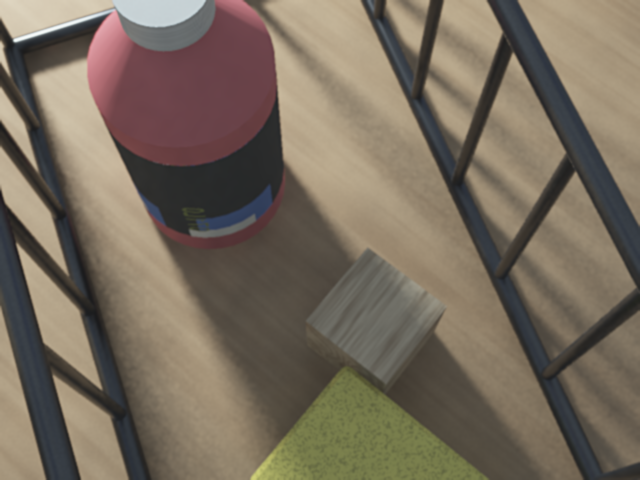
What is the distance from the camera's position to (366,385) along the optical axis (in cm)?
33.4

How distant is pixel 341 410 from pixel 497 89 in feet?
0.427

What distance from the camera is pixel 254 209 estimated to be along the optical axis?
36.3 cm

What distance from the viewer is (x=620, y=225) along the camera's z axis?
0.814 feet

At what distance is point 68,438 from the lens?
0.754 feet

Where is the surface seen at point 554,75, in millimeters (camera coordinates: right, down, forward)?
(70, -49, 264)

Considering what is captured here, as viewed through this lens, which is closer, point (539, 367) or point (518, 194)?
point (539, 367)

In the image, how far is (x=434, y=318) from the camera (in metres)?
0.335

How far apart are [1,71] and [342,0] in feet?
0.547

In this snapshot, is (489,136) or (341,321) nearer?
(341,321)

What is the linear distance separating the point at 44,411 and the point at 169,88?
0.354 ft

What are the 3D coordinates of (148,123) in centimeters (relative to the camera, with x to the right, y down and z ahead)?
(-5.6, -3.8, 28.8)

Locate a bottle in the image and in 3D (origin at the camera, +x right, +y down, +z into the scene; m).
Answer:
[193,114], at (-0.041, -0.041, 0.286)

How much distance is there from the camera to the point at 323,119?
40.8 cm

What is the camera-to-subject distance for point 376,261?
1.126ft

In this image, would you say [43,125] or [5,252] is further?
[43,125]

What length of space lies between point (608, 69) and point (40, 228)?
0.891 feet

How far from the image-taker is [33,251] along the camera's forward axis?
0.291 m
